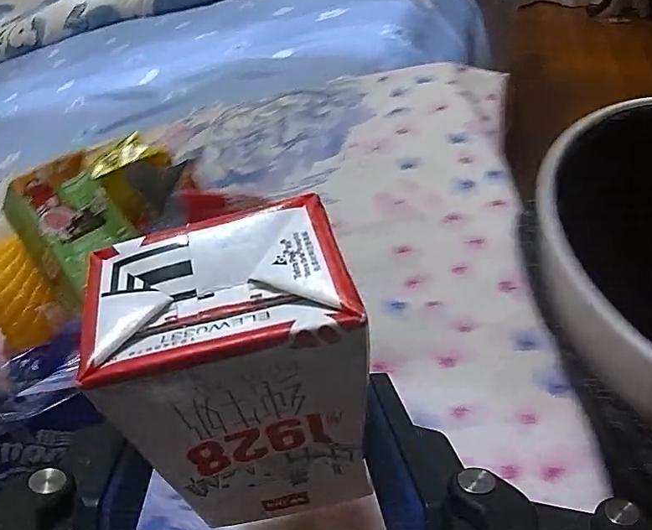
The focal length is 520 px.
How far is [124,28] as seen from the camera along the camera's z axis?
104.7cm

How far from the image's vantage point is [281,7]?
792 millimetres

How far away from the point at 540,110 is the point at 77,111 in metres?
1.228

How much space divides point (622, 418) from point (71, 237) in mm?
248

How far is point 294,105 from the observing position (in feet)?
1.265

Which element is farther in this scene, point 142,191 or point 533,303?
point 142,191

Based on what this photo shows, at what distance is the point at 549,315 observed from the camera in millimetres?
200

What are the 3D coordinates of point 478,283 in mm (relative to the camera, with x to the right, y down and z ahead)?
(68, 9, 223)

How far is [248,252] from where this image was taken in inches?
3.43

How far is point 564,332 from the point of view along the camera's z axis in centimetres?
18.8

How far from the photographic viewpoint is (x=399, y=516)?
0.281 ft

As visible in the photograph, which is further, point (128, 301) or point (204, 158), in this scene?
point (204, 158)

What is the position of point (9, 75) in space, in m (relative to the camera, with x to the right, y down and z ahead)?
(-0.841, -0.517, 1.135)

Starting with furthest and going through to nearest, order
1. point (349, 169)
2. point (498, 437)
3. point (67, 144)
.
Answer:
point (67, 144) → point (349, 169) → point (498, 437)

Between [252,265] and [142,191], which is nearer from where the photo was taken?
[252,265]

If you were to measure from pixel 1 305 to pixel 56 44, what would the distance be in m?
1.322

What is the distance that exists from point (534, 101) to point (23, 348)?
150.4 centimetres

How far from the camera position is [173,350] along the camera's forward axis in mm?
75

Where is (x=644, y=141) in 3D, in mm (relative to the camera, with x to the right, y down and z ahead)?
(182, -67, 246)

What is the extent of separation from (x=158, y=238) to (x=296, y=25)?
668mm

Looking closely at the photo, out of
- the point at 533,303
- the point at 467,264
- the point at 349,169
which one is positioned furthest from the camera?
the point at 349,169

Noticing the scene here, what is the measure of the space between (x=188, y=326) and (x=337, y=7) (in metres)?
0.703

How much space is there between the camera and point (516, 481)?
0.158 meters
